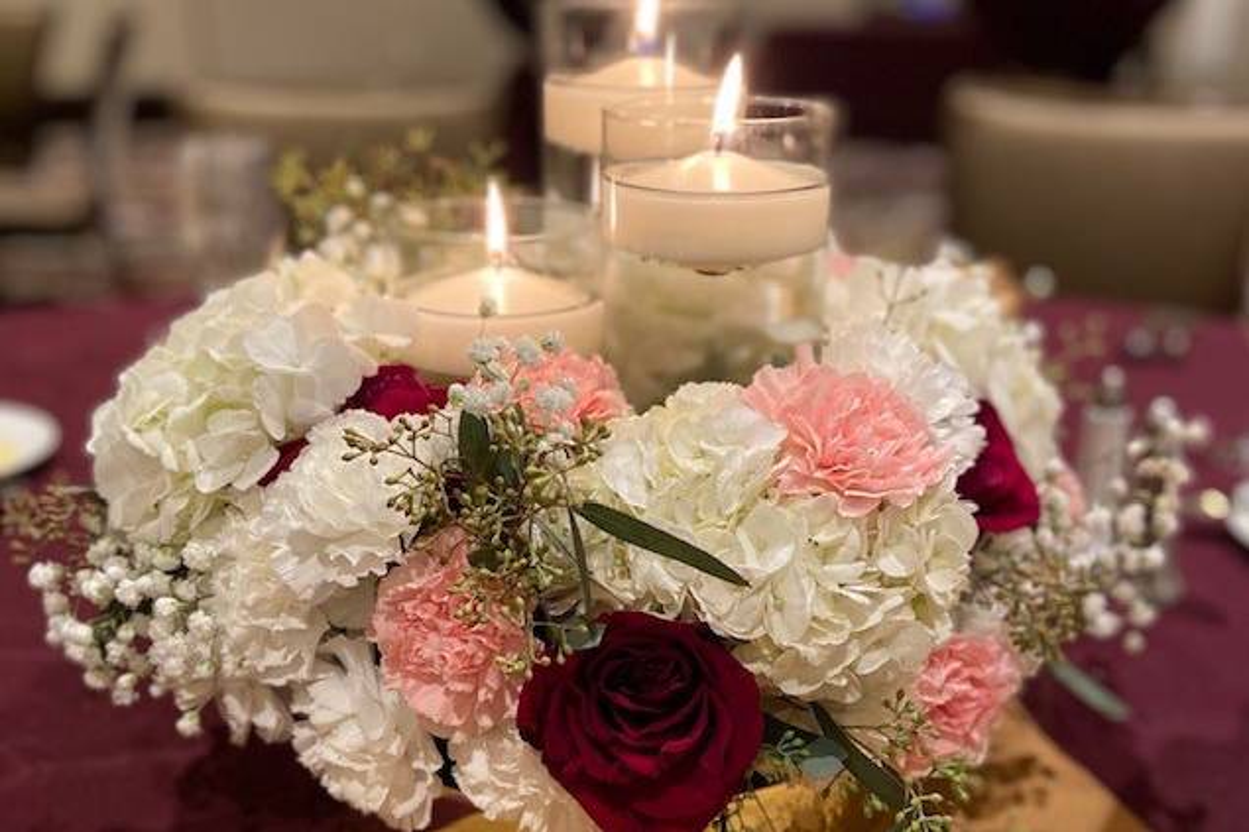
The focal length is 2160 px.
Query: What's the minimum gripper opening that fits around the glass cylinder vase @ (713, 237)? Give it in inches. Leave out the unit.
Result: 3.2
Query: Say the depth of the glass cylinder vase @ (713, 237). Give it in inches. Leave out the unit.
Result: 28.8
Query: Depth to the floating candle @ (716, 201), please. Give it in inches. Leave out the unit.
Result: 28.6
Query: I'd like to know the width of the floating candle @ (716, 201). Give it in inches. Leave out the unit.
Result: 3.0
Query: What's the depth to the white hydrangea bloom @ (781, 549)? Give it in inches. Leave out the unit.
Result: 26.1
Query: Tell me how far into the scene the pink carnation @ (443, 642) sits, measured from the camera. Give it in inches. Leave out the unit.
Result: 26.6
